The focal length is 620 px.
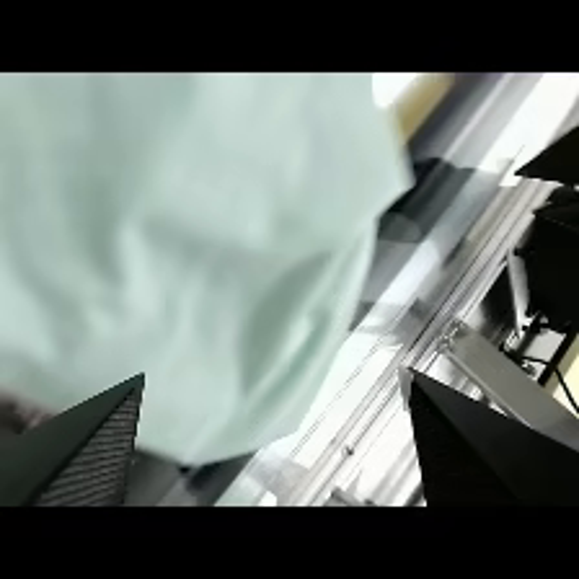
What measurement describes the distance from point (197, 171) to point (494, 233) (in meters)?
0.371

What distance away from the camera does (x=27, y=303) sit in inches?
11.08

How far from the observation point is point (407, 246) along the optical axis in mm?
502

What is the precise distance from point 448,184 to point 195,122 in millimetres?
280

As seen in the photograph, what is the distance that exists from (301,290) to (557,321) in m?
0.375

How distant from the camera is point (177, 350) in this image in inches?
14.20

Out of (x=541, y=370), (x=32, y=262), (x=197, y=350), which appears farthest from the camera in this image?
(x=541, y=370)

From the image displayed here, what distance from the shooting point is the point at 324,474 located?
510 mm

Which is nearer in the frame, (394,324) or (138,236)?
(138,236)

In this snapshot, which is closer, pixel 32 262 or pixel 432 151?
pixel 32 262

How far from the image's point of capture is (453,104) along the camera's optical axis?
51.0 cm

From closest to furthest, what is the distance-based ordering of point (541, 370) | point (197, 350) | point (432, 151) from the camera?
1. point (197, 350)
2. point (432, 151)
3. point (541, 370)

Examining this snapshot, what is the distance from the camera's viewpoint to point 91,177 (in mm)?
282

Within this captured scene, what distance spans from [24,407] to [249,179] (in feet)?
0.562

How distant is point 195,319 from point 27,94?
15.8 centimetres

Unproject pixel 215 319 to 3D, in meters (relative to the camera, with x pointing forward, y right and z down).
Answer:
(0.376, -0.033, 0.012)

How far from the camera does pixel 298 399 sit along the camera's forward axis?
1.496 ft

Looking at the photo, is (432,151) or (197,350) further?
(432,151)

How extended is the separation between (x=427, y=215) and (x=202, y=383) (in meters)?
0.246

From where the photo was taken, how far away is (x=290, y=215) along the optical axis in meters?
0.395

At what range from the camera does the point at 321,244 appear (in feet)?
1.409

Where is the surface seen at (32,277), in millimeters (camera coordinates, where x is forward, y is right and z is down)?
(278, -107, -10)

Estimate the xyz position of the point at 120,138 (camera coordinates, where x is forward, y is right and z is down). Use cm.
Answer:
(28.6, -6.9, -7.4)
